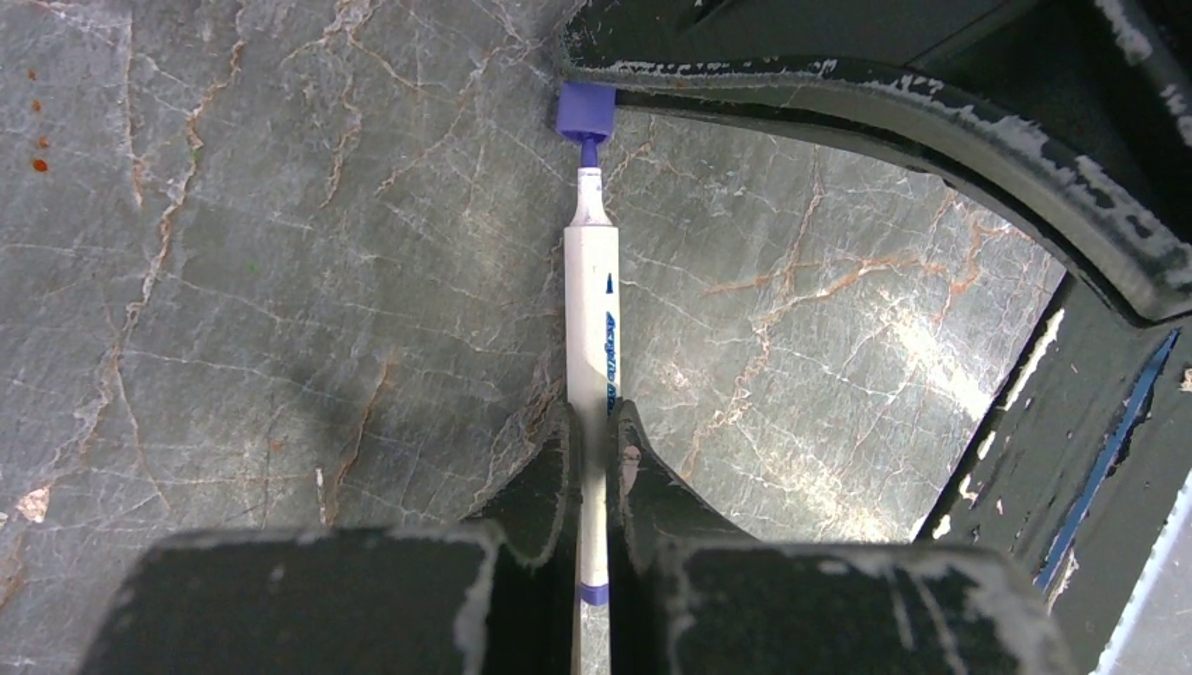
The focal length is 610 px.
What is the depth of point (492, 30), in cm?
14.1
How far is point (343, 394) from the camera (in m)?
0.13
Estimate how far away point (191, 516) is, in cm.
12.5
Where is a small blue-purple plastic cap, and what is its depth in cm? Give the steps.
Location: (585, 99)
Edge pixels: (557, 121), (612, 128)
Size in the image = sqrt((612 - 557)^2 + (128 - 121)^2) = 55 px
Physical size: about 1.2 cm
Depth = focal length * physical size / size in the image = 610 * 1.2 / 55 = 13.3 cm
